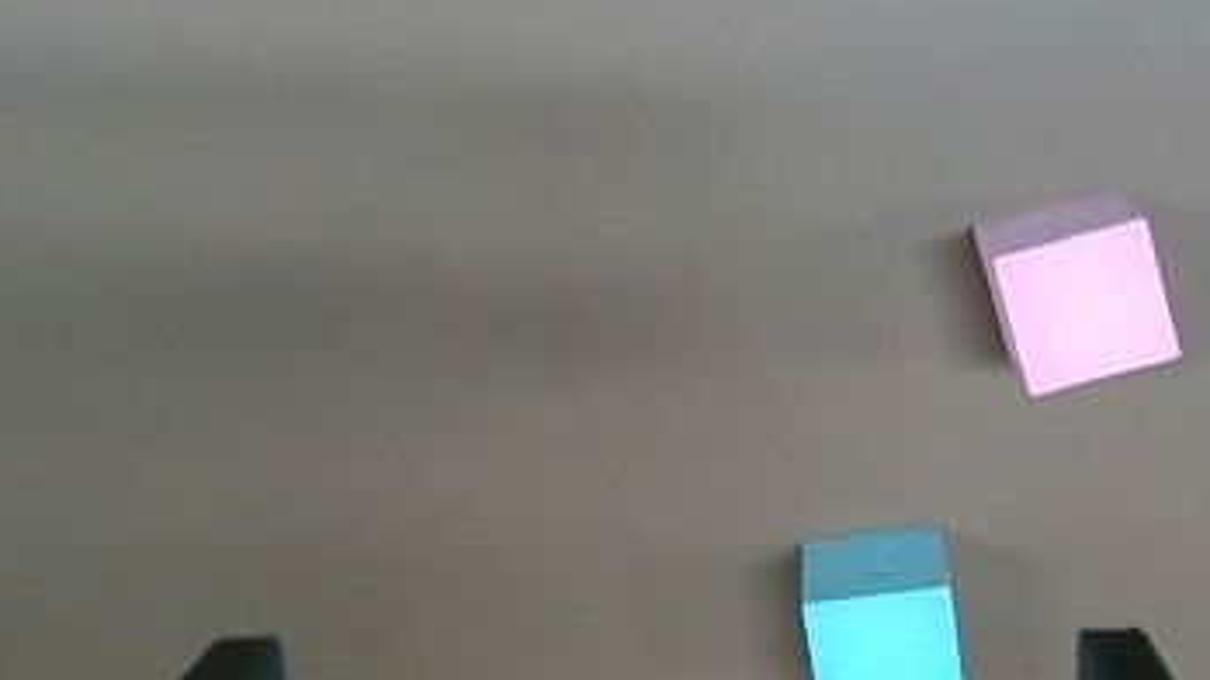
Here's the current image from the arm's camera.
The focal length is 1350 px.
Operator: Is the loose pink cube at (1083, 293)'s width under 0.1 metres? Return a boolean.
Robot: true
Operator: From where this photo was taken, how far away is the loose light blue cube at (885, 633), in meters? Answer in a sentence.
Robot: Looking through the camera, the loose light blue cube at (885, 633) is about 0.556 metres away.
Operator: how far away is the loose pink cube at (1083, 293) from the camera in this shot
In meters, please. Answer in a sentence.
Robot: The z-distance from the camera to the loose pink cube at (1083, 293) is 0.526 metres.
